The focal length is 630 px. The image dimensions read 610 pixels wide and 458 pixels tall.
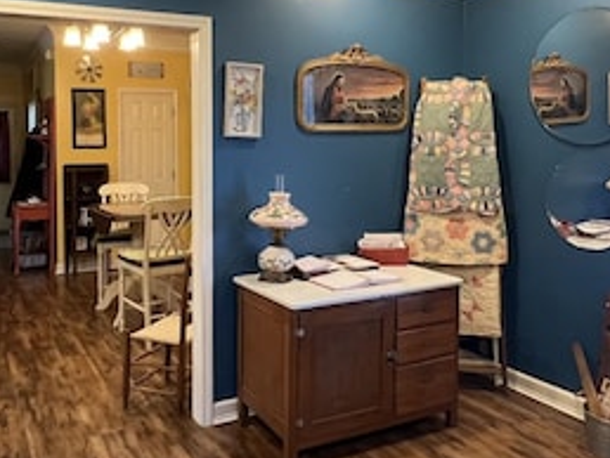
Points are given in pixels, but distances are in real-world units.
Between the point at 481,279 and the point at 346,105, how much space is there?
1.24m

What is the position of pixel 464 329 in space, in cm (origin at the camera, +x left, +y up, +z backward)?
(-89, -54, -369)

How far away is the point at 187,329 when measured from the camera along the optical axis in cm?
331

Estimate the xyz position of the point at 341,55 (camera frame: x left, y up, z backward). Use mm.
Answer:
(-195, 974, -3382)

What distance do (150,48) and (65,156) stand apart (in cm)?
151

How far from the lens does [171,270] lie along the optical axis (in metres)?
4.26

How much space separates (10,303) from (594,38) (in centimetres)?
492

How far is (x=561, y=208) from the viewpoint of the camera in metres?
3.38

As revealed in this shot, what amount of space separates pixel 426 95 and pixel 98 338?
2872mm

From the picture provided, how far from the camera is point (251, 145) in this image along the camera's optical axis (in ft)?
10.5

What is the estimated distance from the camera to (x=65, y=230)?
6564 millimetres

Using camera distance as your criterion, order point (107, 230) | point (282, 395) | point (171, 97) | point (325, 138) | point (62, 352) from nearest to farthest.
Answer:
point (282, 395) → point (325, 138) → point (62, 352) → point (107, 230) → point (171, 97)

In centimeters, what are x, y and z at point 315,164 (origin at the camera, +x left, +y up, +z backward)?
(-5, 38, -342)

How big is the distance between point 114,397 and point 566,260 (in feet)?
8.39

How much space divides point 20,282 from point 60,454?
3751 mm

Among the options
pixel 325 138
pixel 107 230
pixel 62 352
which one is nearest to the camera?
pixel 325 138

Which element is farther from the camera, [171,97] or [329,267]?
[171,97]

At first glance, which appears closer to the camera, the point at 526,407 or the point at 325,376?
the point at 325,376

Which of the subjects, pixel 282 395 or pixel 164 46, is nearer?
pixel 282 395

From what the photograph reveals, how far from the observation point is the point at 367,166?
11.8ft

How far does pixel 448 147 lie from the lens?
3581mm

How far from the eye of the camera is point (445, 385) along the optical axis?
3.22 meters

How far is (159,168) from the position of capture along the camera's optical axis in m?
7.02
